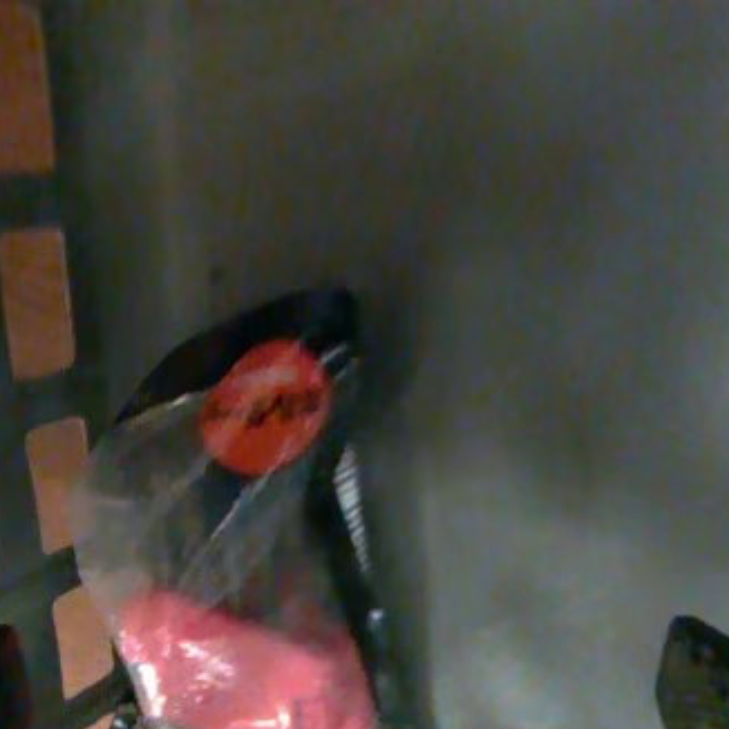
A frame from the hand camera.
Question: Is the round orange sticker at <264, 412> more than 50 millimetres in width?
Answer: no

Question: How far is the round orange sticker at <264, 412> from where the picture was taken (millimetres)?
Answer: 108 millimetres

